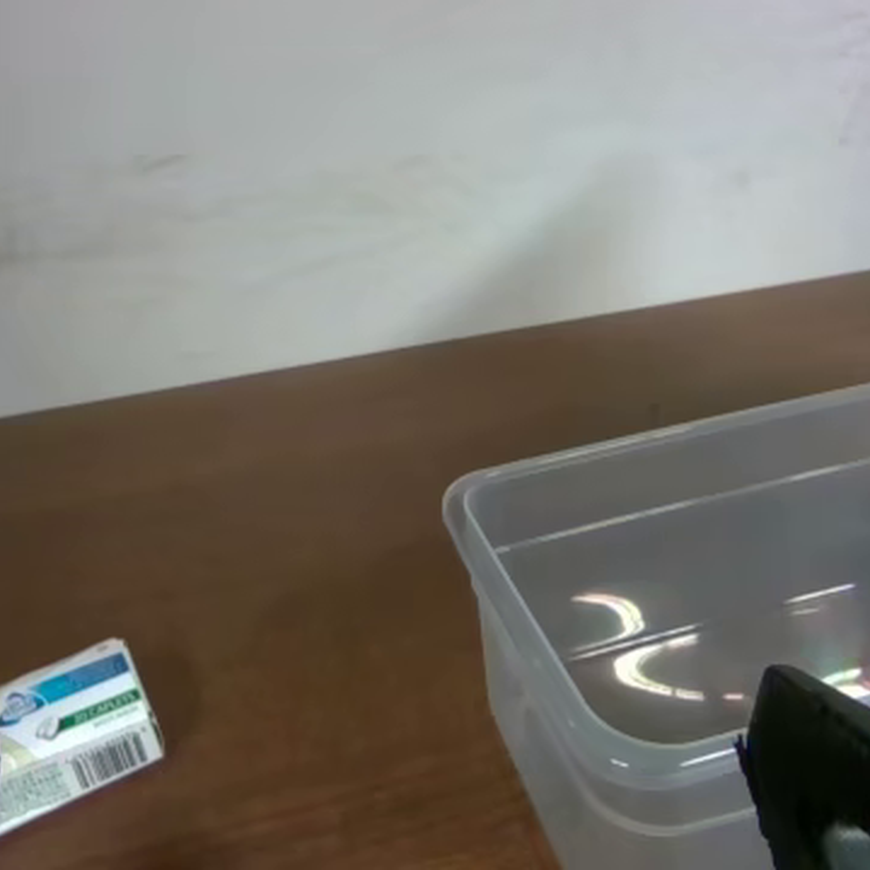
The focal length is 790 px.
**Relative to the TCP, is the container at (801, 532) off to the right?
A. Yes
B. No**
A. Yes

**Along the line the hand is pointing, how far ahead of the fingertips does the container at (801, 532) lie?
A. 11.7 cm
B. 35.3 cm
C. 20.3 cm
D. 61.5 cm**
C. 20.3 cm

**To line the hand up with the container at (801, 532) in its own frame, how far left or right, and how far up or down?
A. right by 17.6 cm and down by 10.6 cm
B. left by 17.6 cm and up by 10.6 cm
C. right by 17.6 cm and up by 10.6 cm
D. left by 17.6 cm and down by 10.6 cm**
A. right by 17.6 cm and down by 10.6 cm

